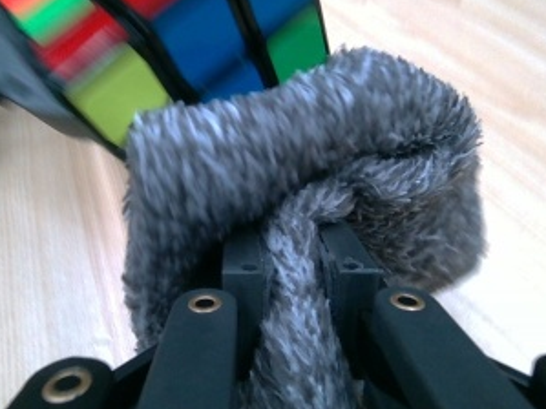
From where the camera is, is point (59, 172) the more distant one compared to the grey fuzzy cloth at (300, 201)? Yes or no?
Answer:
yes
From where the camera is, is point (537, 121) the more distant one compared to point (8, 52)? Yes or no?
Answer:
yes
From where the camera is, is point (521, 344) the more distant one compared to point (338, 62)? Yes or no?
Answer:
yes
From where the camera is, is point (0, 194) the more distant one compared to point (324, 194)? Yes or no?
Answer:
yes
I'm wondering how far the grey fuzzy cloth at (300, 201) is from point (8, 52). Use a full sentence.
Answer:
A string stretched from point (8, 52) to the grey fuzzy cloth at (300, 201) would measure 72 millimeters.
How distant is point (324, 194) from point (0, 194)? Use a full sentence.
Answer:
The 3D distance between point (0, 194) and point (324, 194) comes to 229 millimeters.
